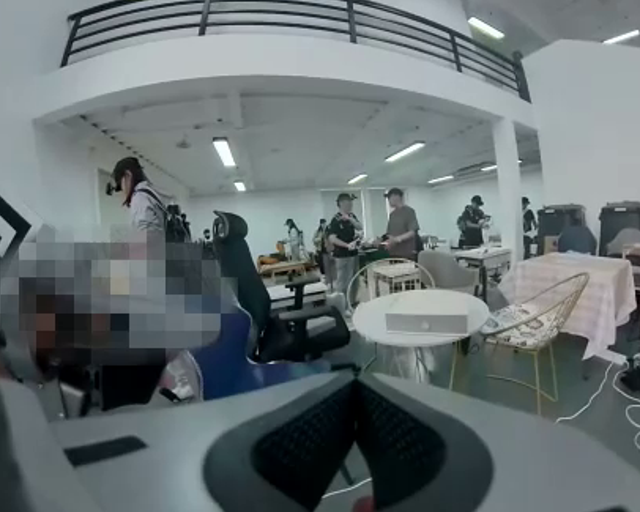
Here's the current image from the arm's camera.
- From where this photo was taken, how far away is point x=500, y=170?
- 266.1 cm
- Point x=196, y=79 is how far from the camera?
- 166.8 cm
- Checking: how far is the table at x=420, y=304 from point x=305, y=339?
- 63.2 cm
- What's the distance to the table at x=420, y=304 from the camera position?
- 68.8 cm
